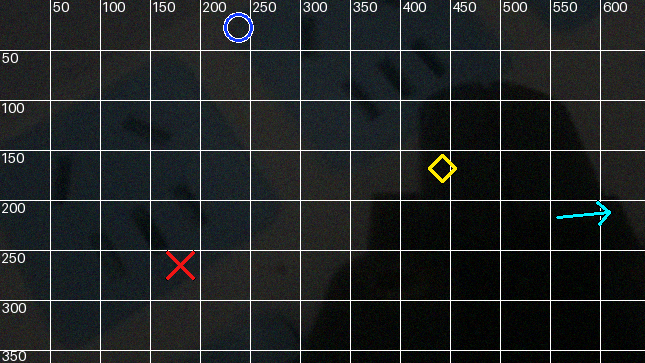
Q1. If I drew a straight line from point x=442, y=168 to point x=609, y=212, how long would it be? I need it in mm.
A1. 18 millimeters

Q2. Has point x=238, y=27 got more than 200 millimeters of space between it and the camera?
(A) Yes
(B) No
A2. B

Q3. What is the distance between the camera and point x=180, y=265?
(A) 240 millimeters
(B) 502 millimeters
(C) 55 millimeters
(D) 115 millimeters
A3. D

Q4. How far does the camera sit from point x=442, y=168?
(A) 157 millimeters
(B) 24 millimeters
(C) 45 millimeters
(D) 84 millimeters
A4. D

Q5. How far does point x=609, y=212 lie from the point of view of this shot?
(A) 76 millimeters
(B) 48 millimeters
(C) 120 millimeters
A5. A

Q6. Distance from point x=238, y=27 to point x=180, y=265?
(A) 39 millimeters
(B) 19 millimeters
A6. A

